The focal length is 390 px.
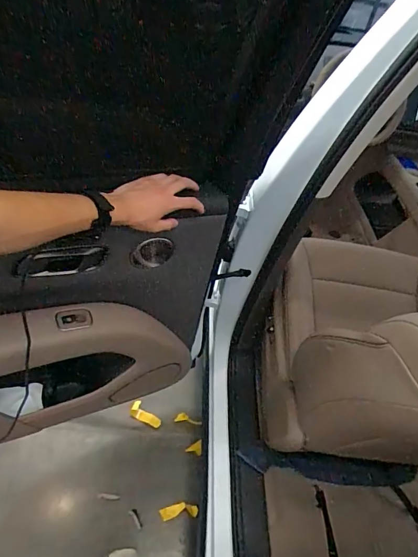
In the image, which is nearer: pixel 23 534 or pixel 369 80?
pixel 369 80

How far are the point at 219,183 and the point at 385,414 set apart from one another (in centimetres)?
81.5

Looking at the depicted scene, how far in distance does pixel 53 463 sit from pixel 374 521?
3.442 feet

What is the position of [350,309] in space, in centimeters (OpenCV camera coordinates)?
(43.3, 9.2, 116.8)

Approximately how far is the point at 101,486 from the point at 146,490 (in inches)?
6.10

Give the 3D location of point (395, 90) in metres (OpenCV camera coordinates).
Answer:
(0.320, -0.322, 0.641)

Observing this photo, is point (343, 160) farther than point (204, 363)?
No

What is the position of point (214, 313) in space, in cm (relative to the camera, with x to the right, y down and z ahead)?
(1.9, 11.4, 127.7)

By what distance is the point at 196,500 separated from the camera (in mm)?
1333

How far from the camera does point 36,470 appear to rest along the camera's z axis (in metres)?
1.366

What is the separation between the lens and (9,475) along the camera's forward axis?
133.8cm

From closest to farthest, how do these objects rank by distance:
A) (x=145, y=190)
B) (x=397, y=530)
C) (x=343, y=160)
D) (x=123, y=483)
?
1. (x=145, y=190)
2. (x=343, y=160)
3. (x=397, y=530)
4. (x=123, y=483)

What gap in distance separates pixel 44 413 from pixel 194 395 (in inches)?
25.29

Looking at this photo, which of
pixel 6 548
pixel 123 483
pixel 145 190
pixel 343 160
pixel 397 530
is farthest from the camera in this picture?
pixel 123 483

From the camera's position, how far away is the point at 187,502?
1329 millimetres

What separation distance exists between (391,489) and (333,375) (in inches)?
13.90

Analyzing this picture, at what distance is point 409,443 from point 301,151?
0.827 m

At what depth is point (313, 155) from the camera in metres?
0.771

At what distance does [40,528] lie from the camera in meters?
1.239

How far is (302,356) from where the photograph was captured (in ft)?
3.750

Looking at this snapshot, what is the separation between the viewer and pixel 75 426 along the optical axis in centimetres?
147.0

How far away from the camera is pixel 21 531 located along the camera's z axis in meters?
1.224
